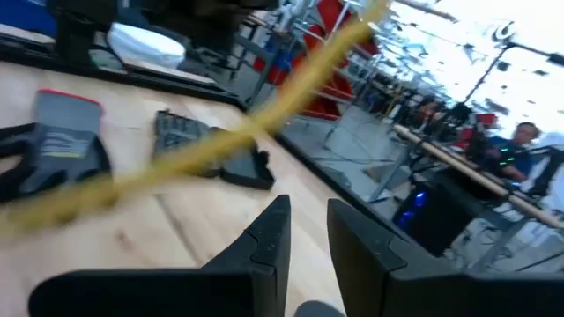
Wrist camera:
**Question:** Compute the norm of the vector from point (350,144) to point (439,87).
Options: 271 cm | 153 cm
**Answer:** 153 cm

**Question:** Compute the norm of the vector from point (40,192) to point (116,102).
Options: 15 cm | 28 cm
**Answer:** 28 cm

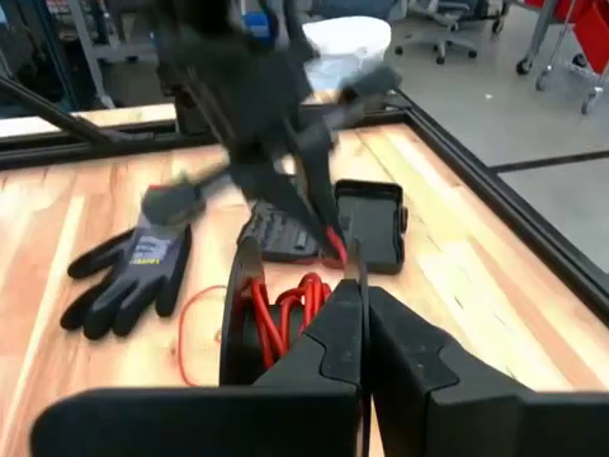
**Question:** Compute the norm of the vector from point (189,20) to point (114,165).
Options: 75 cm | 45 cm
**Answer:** 45 cm

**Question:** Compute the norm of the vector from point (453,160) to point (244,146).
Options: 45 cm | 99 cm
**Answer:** 45 cm

